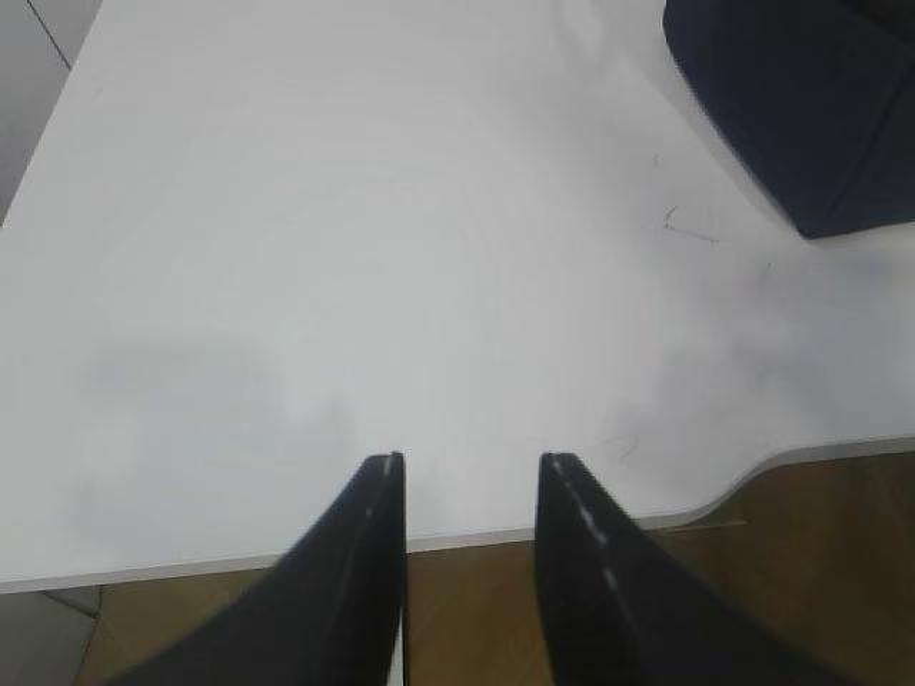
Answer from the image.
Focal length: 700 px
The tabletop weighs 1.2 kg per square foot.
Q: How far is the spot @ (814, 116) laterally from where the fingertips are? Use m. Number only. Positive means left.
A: -0.156
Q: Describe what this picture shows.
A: Two dark gripper fingers point towards a mostly bare white tabletop, with a dark object at the top right and a brown floor below.
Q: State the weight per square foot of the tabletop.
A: 1.2 kg
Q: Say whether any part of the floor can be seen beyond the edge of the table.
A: Yes, it can
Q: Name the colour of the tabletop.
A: White
